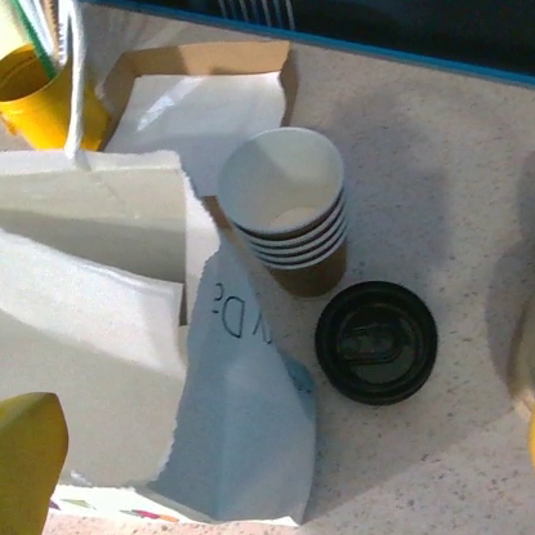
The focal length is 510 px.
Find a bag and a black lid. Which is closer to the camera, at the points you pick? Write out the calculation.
Bag: pixel (35, 271), depth ≈ 22.2 cm
Black lid: pixel (377, 335), depth ≈ 38.7 cm
Depths: 22.2 < 38.7
Closer: bag
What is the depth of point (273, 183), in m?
0.396
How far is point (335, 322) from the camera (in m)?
0.390
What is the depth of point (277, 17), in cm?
65.7
